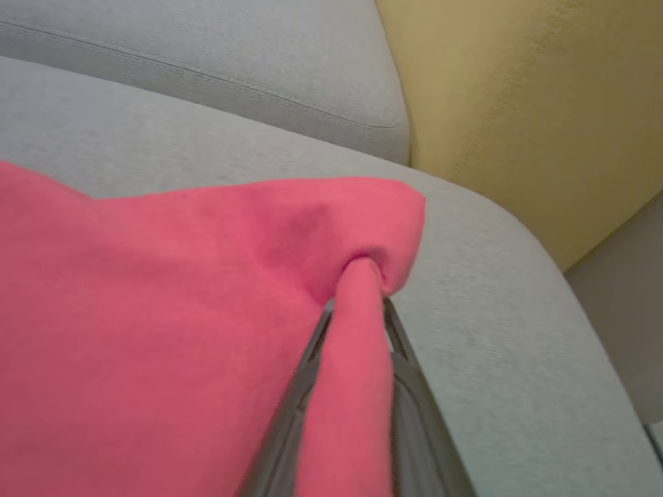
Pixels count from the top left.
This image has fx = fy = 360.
For the surface at (212, 97) and the surface at (551, 393), which is farther from the camera? the surface at (212, 97)
Which is more close to camera, the surface at (439, 176) or the surface at (89, 97)? the surface at (89, 97)
In three-dimensional space, how far apart are the surface at (121, 87) and the surface at (89, 97)? 32 millimetres
What's the front-to-back distance from the surface at (121, 87) to the surface at (443, 94), relative to the camera? 200 millimetres
